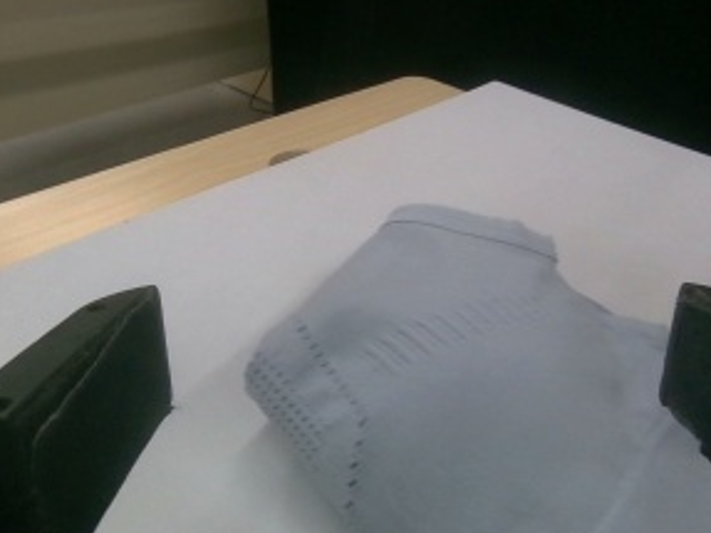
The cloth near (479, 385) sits 16.9 cm from the camera.
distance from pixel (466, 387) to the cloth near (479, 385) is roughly 0.4 cm
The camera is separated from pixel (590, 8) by 91.8 cm.
